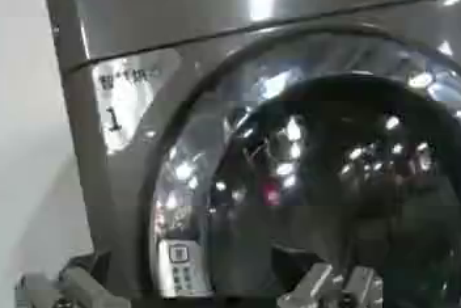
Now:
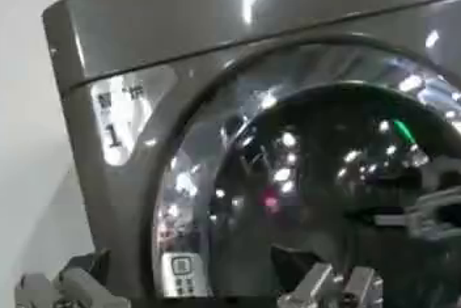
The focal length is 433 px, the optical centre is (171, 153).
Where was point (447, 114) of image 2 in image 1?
[458, 113]
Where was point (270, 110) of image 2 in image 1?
[275, 100]
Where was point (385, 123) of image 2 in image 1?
[394, 118]
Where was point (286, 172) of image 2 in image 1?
[288, 166]
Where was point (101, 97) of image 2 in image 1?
[103, 79]
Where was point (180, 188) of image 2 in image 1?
[179, 178]
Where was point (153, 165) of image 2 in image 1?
[153, 154]
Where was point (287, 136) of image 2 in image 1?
[291, 129]
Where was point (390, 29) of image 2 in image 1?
[403, 22]
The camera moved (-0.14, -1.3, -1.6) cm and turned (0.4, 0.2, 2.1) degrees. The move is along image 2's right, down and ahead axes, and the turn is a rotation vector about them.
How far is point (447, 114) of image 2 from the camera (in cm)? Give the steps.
Same point in image 1: (458, 113)
Lens distortion: small
Corrected for the turn = (458, 113) rotated by (-0.4, -0.2, -2.1) degrees = (454, 106)
Shift in y = 106 - 114 = -8 px, too small to triangulate
Depth ~ 60.2 cm
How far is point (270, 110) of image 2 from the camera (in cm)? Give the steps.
Same point in image 1: (275, 100)
Lens distortion: small
Corrected for the turn = (275, 100) rotated by (-0.4, -0.2, -2.1) degrees = (271, 99)
Shift in y = 99 - 110 = -11 px
Pixels from centre = 99 - 153 = -54 px
Depth = (focal length * move down - pixels from centre * move ahead) / shift = (433 * (-1.3) - (-54) * (-1.6)) / (-11) = (-562.9 - 86.4) / (-11) = -649.3 / (-11) = 59.0 cm
